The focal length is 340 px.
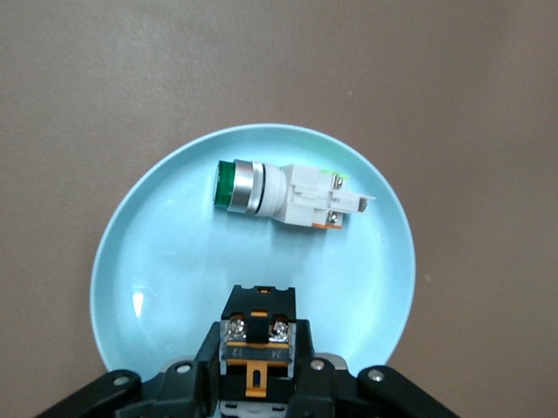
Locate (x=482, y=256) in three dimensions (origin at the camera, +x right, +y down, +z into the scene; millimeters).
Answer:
(151, 33, 251)

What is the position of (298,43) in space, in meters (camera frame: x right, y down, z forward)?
(0.010, -0.098, 0.194)

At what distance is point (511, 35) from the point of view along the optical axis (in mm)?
236

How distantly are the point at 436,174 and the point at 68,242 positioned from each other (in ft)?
0.748

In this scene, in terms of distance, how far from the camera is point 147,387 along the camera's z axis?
0.114 m

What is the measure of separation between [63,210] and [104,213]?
0.75 inches

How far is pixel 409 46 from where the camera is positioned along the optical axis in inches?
8.45

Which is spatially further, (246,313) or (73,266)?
(73,266)

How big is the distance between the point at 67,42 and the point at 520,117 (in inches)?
11.53

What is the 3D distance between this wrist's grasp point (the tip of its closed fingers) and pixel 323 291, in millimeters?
62

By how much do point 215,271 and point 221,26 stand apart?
0.441ft

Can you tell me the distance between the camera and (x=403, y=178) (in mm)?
225

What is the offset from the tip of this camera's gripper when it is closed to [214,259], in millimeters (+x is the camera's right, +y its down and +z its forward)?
(-28, -36, 26)

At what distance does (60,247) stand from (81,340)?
5.2cm

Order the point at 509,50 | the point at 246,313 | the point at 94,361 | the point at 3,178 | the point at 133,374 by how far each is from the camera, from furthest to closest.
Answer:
the point at 509,50, the point at 94,361, the point at 3,178, the point at 246,313, the point at 133,374

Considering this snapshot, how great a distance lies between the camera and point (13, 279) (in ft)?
0.549

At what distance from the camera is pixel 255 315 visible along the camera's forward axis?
0.442 ft

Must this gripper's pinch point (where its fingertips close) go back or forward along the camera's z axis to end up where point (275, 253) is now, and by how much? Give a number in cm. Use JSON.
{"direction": "forward", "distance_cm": 3.6}

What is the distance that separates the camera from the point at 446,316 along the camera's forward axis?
0.816ft

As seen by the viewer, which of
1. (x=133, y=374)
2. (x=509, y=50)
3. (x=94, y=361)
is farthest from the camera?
(x=509, y=50)

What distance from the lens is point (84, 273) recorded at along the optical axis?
0.176 metres

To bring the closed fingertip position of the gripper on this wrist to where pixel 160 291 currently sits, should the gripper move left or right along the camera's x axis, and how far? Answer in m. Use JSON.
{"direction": "left", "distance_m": 0.056}

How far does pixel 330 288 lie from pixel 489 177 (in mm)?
145

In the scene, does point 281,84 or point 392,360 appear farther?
point 392,360

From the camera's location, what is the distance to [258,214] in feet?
0.581

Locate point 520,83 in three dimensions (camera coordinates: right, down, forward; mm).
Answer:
(174, -94, 243)

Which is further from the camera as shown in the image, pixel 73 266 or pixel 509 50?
pixel 509 50
